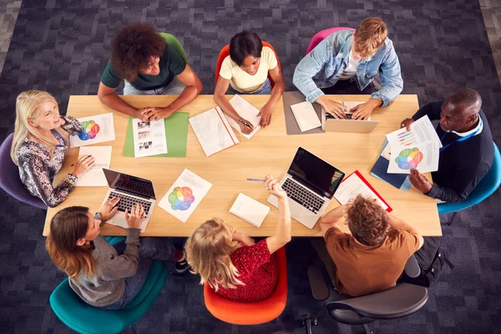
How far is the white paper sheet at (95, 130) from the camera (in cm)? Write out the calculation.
Edge pixels: (70, 137), (114, 130)
True size ≈ 28.5 cm
Size in the image = sqrt((114 - 70)^2 + (137 - 130)^2) = 45 px
Focal length ≈ 340 px
Distance from the camera = focal length * true size / size in the image = 340 * 28.5 / 45 = 215.3 cm
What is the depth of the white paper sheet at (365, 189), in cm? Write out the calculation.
Edge pixels: (354, 171), (390, 212)
True size ≈ 31.8 cm
Size in the image = sqrt((390 - 354)^2 + (212 - 171)^2) = 55 px
Distance from the camera = focal length * true size / size in the image = 340 * 31.8 / 55 = 196.6 cm
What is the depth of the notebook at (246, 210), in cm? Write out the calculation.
Edge pixels: (233, 201), (265, 218)
True size ≈ 20.2 cm
Size in the image = sqrt((265 - 233)^2 + (218 - 201)^2) = 36 px
Distance from the camera = focal length * true size / size in the image = 340 * 20.2 / 36 = 190.8 cm
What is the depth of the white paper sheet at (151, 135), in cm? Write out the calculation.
Edge pixels: (136, 118), (136, 157)
True size ≈ 24.6 cm
Size in the image = 157 - 118 = 39 px
Distance from the camera = focal length * true size / size in the image = 340 * 24.6 / 39 = 214.5 cm
